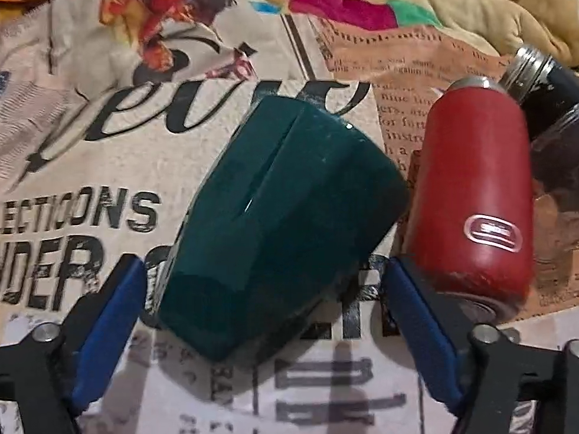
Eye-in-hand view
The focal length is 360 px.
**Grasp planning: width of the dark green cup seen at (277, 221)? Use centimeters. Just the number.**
6.2

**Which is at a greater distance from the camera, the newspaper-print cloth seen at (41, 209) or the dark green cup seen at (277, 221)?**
newspaper-print cloth

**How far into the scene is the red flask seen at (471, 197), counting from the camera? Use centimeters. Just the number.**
12.5

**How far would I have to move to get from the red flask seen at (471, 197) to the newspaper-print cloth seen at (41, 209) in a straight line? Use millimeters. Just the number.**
227

